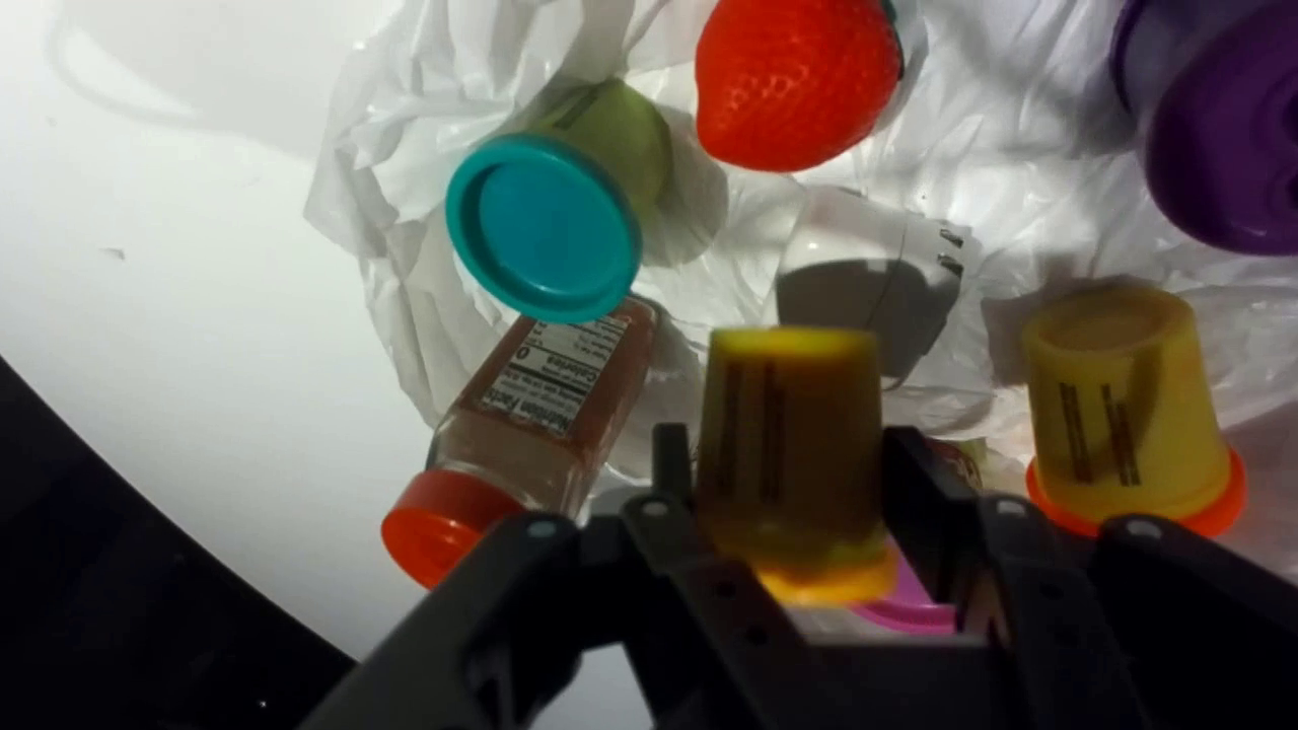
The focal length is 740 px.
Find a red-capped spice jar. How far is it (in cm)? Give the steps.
Location: (537, 417)
Endpoints: (456, 398), (596, 479)
Span in pixels = sqrt((596 - 456)**2 + (479 - 398)**2) = 162 px
Physical span ~ 4.7 cm
Distance = focal length * physical span / span in pixels = 740 * 4.7 / 162 = 21.5 cm
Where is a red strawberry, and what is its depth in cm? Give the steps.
Location: (796, 81)
Endpoints: (696, 86), (903, 86)
Span in pixels = 903 - 696 = 207 px
Physical span ~ 4.6 cm
Distance = focal length * physical span / span in pixels = 740 * 4.6 / 207 = 16.4 cm
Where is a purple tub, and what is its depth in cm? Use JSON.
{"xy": [1233, 132], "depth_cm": 12.0}
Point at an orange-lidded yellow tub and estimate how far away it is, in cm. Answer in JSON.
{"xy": [1127, 406], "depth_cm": 17.9}
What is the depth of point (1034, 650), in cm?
8.5
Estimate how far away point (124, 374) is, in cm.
42.9
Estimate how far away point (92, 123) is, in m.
0.296
